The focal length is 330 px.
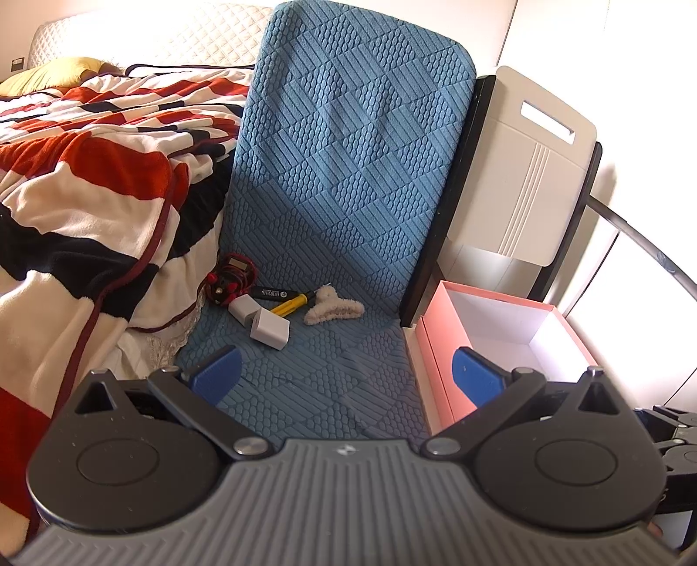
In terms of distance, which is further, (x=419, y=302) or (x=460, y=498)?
(x=419, y=302)

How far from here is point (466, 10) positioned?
1092mm

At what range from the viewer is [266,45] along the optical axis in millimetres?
397

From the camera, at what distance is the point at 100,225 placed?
28.9cm

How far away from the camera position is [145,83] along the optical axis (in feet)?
2.75

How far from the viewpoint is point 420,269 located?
0.58 m

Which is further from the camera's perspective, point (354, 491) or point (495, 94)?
point (495, 94)

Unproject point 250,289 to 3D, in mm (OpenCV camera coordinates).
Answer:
(-173, 29, 568)

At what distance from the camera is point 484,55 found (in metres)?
1.21

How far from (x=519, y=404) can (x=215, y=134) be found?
695mm

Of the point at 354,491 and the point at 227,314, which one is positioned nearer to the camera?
the point at 354,491

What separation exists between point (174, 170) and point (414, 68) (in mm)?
402

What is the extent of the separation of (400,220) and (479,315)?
9.81 inches

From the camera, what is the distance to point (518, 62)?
1044 mm

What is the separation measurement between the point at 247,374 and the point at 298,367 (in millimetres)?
77

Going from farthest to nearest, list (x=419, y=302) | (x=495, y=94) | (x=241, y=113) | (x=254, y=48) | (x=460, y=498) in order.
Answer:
(x=254, y=48), (x=241, y=113), (x=419, y=302), (x=495, y=94), (x=460, y=498)

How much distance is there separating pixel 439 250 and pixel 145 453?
0.55 meters

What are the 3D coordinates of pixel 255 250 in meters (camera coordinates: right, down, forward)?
(-0.159, -0.040, 0.552)

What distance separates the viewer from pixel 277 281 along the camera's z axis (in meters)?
0.58

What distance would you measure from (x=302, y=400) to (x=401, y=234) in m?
0.32

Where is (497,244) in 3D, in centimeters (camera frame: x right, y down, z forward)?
(28.8, -5.6, 58.1)

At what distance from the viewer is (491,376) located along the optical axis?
0.10 m

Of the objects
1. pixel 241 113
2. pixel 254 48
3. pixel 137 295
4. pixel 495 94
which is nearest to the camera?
pixel 137 295
